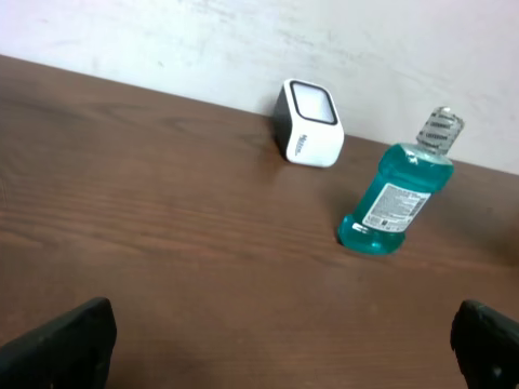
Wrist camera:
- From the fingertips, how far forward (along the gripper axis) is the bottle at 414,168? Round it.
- 9 inches
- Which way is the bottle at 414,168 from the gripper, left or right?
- right
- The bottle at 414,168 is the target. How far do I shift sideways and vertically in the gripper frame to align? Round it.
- right by 5 inches / down by 2 inches
